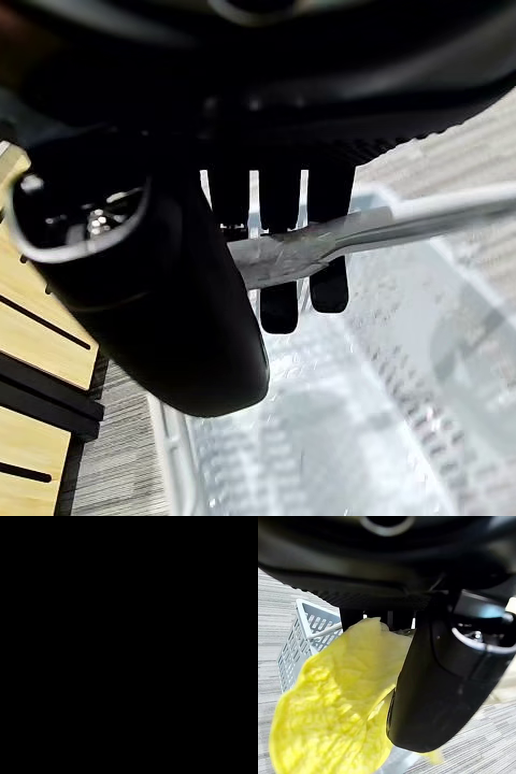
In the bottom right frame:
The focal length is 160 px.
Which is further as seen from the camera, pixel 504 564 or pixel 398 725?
pixel 398 725

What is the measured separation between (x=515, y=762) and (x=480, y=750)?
209mm

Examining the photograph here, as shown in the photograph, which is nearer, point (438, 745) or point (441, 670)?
point (441, 670)

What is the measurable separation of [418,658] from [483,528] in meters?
0.04

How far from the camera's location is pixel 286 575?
0.185 ft

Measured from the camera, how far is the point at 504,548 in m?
0.04

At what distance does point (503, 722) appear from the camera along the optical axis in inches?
38.57

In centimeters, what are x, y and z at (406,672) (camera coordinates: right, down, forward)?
(0.8, 1.1, 6.8)

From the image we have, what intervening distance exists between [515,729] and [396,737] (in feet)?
4.18

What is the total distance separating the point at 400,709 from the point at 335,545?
0.218 ft

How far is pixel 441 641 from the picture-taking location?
52 millimetres

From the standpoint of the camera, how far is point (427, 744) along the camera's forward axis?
0.260ft

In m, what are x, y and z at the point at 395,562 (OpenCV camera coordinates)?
(0.003, -0.023, 0.047)

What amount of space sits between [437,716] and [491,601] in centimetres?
4.9

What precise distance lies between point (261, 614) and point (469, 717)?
4.260 ft

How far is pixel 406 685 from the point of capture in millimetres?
68

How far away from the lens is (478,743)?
2.714 feet

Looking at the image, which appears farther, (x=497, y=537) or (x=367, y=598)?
(x=367, y=598)

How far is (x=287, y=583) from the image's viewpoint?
61mm

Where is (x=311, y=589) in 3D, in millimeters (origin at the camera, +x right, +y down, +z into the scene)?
(-28, -21, 65)

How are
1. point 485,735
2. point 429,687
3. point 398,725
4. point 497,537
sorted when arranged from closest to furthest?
point 497,537 < point 429,687 < point 398,725 < point 485,735

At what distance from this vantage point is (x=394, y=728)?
83mm

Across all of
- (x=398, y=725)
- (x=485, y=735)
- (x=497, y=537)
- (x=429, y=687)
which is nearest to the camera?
(x=497, y=537)
